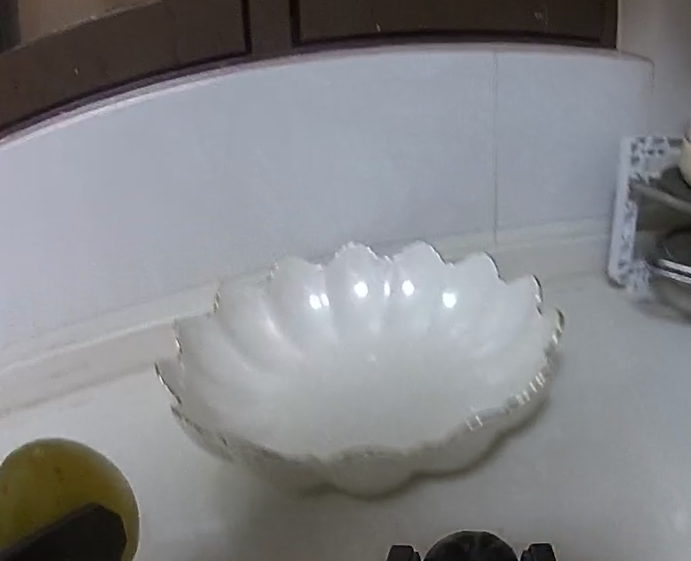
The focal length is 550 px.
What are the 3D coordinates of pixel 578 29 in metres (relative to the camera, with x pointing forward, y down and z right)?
(0.535, -0.297, 0.236)

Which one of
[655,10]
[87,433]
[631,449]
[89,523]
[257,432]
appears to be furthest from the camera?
[655,10]

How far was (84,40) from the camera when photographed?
17.96 inches

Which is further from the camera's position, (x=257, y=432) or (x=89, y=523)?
(x=257, y=432)

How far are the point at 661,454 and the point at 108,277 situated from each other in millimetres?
480

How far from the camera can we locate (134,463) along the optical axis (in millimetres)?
378

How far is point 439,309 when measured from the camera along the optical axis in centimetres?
46.0

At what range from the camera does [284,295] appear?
1.592ft

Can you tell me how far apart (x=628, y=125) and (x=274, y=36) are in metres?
0.370

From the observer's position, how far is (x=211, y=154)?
463 mm

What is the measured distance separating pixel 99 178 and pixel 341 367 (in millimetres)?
274

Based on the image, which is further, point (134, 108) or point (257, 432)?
point (134, 108)

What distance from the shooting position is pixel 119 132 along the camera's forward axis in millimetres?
437

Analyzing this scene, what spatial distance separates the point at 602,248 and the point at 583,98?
17.1 centimetres

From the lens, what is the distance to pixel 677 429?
0.322 m

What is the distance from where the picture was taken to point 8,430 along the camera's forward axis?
0.452 metres

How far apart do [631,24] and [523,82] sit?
0.179m

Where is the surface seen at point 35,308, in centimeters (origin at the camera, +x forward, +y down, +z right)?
(47.4, 0.8, -30.3)

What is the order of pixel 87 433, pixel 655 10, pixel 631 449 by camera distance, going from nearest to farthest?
pixel 631 449, pixel 87 433, pixel 655 10

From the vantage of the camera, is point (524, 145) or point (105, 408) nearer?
point (105, 408)

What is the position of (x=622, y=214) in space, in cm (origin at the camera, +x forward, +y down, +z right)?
(47.9, -7.4, 25.8)

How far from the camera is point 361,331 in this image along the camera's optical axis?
0.477 m

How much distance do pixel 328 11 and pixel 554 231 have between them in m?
0.326
